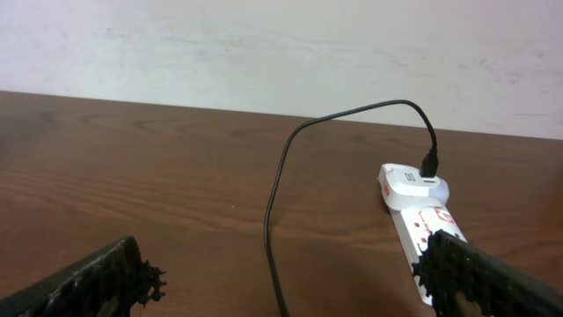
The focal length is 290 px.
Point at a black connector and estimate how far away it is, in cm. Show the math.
Pixel: (428, 168)
Endpoints: (426, 177), (433, 149)
Apparent span = sqrt((433 - 426)**2 + (177 - 149)**2) = 29 px
Real span ~ 3.5 cm
Distance from the camera = focal length * real span / apparent span = 290 * 3.5 / 29 = 35.0 cm
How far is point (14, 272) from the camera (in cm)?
26.9
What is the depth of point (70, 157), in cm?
44.2
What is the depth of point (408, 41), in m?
0.53
